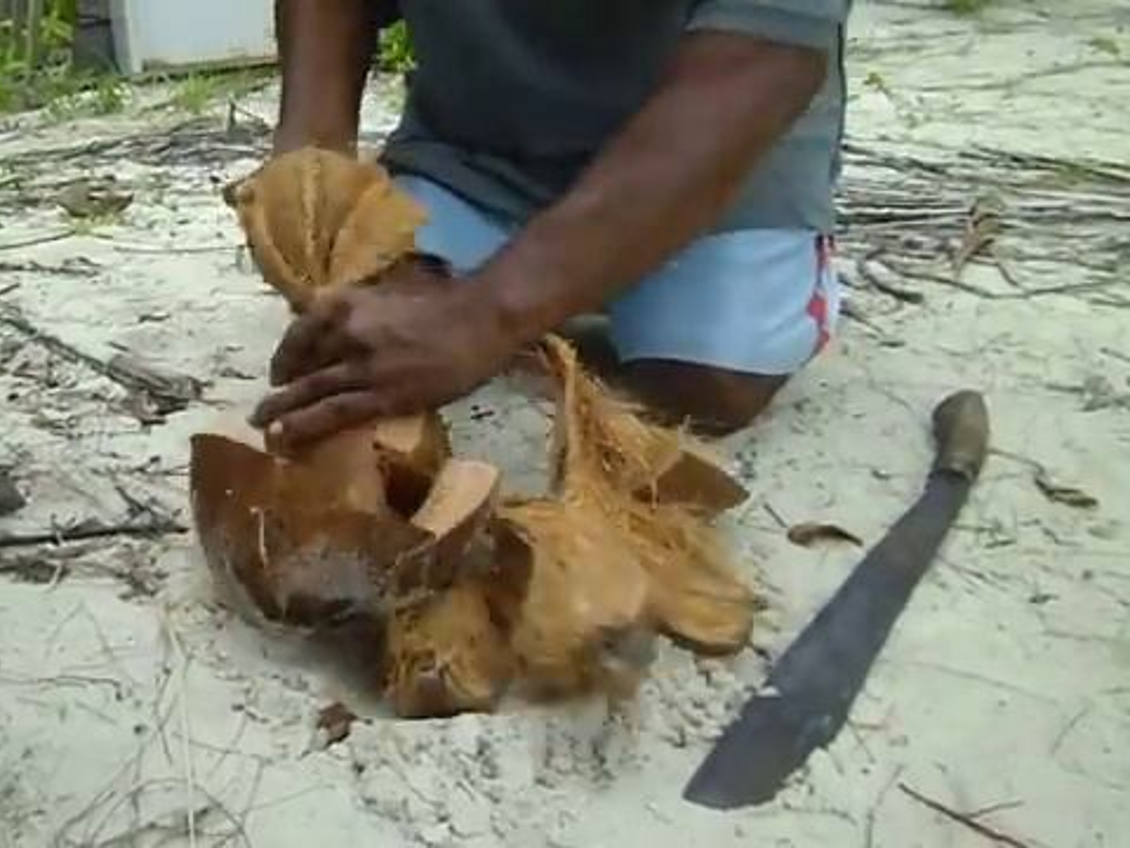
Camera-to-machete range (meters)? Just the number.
1.93

